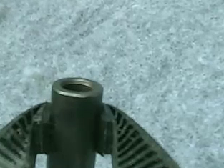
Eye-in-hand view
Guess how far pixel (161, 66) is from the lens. 16.4 centimeters.
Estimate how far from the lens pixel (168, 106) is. 16.1 centimeters.
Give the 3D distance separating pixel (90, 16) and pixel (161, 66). 4.8 centimeters.
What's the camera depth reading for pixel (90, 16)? 17.4 centimeters.
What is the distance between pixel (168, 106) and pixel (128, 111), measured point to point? 2.0 centimeters.
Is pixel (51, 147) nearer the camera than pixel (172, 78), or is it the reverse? Pixel (51, 147).
